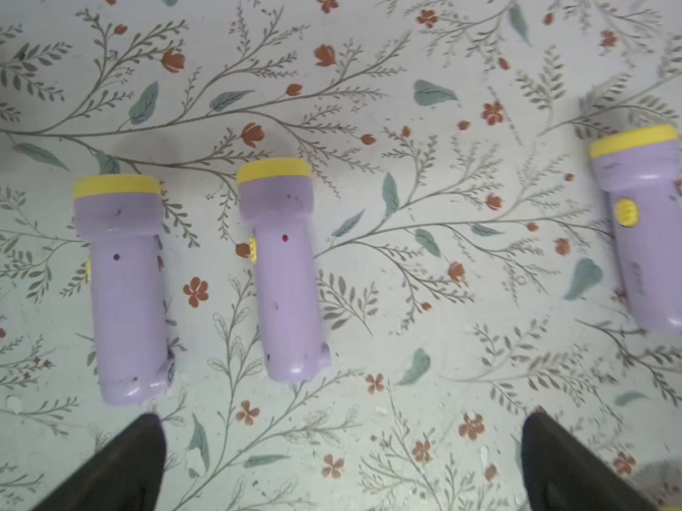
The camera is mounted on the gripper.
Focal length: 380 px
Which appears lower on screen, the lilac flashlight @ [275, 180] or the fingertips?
The fingertips are lower in the image.
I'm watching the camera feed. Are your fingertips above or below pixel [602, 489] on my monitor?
The fingertips appear above pixel [602, 489] in the image.
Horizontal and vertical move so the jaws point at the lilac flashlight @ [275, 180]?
The gripper is lined up with the lilac flashlight @ [275, 180] once it moves 4 cm left and 1 cm up.
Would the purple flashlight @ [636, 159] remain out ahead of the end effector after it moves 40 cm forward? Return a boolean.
False
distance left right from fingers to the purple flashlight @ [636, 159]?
The lateral offset of the purple flashlight @ [636, 159] from the gripper fingertips is 18 cm right.
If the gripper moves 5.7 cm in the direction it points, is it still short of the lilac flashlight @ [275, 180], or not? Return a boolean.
True
